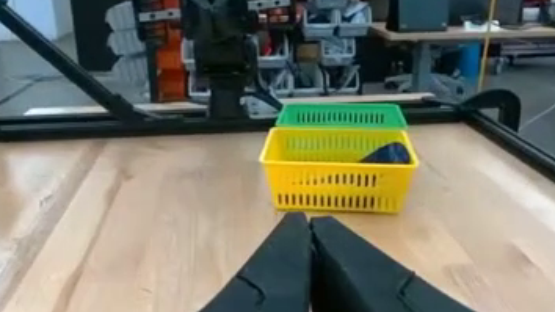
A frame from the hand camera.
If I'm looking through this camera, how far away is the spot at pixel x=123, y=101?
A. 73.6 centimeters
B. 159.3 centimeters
A. 73.6 centimeters
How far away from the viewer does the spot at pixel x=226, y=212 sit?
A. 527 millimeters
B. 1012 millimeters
A. 527 millimeters
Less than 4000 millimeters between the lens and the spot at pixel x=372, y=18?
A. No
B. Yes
B. Yes
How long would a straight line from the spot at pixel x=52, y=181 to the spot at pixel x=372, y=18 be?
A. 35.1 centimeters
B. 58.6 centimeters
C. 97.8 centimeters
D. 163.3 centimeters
D. 163.3 centimeters
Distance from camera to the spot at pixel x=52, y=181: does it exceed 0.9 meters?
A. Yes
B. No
B. No
